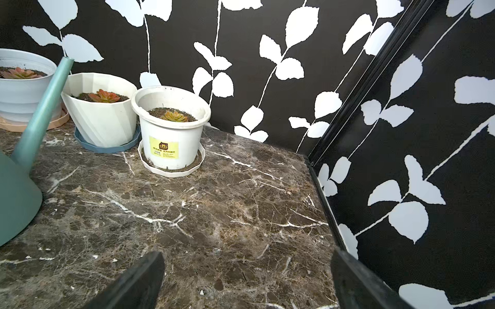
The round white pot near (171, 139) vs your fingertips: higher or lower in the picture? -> The round white pot near (171, 139) is higher in the picture.
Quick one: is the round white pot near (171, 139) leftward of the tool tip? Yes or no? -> Yes.
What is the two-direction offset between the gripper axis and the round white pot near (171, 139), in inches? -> Move the gripper 6 in to the left and 2 in down.
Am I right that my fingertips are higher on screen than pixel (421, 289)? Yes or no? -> Yes.
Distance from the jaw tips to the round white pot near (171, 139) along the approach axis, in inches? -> Something like 11 in.
